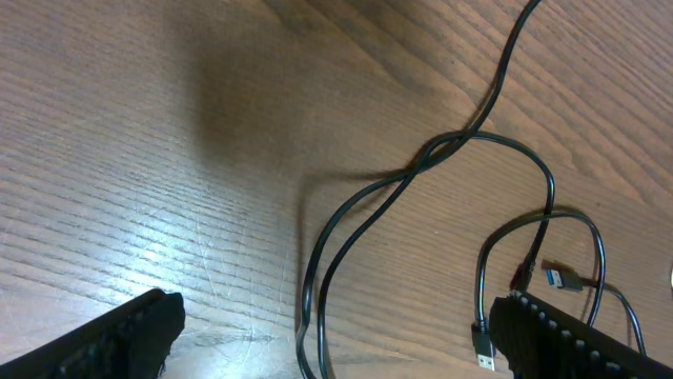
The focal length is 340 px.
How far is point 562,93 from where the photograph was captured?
0.257 meters

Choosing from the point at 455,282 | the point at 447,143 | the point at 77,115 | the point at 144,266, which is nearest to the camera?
the point at 77,115

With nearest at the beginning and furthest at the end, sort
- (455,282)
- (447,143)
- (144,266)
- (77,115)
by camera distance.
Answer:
1. (77,115)
2. (144,266)
3. (447,143)
4. (455,282)

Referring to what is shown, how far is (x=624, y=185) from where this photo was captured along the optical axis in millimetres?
293

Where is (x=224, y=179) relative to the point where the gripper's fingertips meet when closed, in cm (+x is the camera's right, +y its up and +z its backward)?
(-6.5, 4.0, -10.1)

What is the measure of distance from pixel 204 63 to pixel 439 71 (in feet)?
0.475

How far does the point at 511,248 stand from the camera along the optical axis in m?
0.268

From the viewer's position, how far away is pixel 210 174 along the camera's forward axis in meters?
0.194

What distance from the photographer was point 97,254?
18.4 cm

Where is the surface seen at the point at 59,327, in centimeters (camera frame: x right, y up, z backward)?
(-15.2, -7.5, -18.4)

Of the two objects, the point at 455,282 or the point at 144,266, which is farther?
the point at 455,282

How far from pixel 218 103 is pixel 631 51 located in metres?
0.317

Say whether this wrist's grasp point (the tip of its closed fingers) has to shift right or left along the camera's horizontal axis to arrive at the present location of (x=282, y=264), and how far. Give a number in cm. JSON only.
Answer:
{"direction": "left", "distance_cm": 3.4}

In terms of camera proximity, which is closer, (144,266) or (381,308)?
(144,266)

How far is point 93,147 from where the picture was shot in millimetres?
175

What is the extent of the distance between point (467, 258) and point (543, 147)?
0.103 m

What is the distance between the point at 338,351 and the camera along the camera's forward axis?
23.8 cm

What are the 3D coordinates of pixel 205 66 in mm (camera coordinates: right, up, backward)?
(-72, 67, -184)

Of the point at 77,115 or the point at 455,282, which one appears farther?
the point at 455,282

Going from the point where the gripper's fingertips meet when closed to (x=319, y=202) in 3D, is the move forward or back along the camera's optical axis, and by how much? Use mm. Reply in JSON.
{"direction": "forward", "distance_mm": 120}

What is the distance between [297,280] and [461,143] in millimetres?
144

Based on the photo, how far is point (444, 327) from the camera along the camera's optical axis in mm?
261

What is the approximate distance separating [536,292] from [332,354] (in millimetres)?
178

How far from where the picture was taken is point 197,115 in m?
0.186

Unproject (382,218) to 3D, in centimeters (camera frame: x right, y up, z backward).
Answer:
(2.9, -1.9, -23.0)

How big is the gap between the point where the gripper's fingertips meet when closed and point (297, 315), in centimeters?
14.0

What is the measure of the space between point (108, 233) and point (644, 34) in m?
0.407
